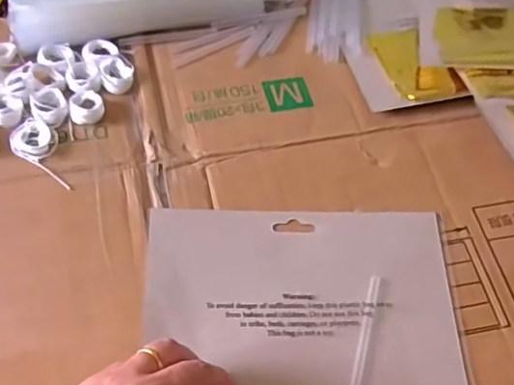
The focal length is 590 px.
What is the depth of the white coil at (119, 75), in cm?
45.4
